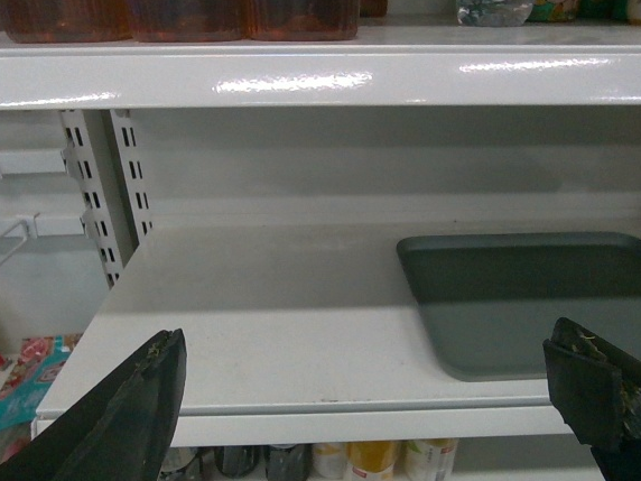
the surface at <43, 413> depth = 39.6 centimetres
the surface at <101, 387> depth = 7.9 centimetres
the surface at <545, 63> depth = 26.3 centimetres
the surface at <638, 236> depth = 66.1 centimetres
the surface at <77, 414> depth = 7.3 centimetres
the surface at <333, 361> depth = 44.3 centimetres
